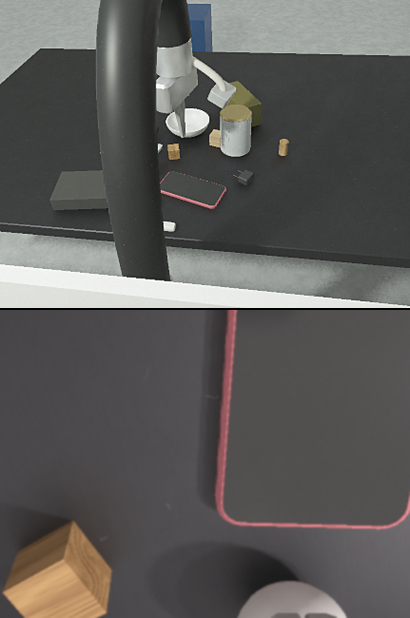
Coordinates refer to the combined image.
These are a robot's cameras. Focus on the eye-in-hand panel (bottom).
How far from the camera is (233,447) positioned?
22.4 cm

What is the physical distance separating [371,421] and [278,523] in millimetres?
49

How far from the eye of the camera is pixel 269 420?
220 millimetres

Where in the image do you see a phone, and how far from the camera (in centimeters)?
[337, 329], 20.9 centimeters

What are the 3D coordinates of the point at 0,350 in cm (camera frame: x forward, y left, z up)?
(21.2, 7.0, 3.9)

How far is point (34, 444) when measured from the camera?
227mm

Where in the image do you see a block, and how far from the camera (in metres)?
(59, 582), 0.222 metres

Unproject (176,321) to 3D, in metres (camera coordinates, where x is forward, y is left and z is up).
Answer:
(0.212, 0.010, 0.047)

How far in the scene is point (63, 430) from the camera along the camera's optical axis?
0.226 meters

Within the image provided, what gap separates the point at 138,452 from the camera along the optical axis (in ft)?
0.758

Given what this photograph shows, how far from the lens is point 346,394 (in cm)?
21.8

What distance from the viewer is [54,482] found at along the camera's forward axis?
9.22 inches

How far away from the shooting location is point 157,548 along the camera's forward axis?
0.817 ft
